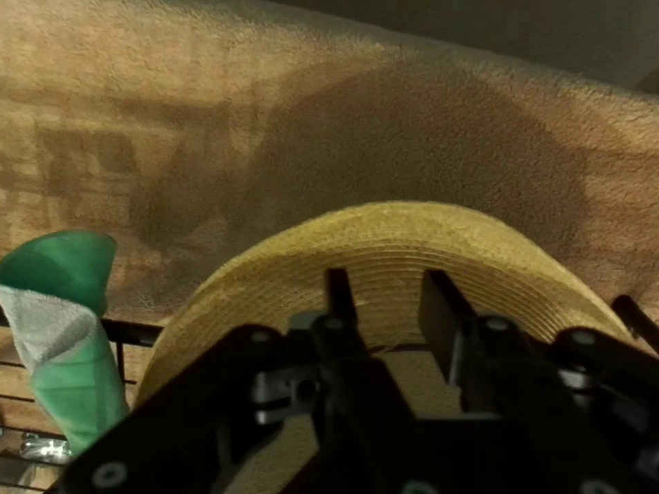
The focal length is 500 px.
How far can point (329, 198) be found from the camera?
428 millimetres

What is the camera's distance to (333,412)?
0.098 m

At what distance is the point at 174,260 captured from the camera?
1.507ft

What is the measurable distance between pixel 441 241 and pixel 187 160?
0.247 metres

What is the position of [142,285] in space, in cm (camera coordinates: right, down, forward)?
(-17.9, 3.7, 46.9)

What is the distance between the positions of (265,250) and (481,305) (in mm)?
120

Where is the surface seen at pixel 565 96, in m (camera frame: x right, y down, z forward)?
(0.172, -0.111, 0.385)

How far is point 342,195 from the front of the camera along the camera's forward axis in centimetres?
42.6

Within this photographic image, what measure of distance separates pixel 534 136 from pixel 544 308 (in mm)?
177

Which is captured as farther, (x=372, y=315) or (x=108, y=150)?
(x=108, y=150)

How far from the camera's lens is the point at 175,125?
0.410m

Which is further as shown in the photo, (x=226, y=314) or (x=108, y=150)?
(x=108, y=150)

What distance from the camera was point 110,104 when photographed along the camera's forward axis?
0.405m

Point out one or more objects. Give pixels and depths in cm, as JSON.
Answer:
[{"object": "brim", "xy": [405, 222], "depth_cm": 26.4}]

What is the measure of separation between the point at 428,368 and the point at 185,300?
0.892ft

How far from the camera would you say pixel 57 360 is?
283 mm

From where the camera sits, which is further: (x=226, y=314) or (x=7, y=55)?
(x=7, y=55)

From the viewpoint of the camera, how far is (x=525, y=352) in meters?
0.119
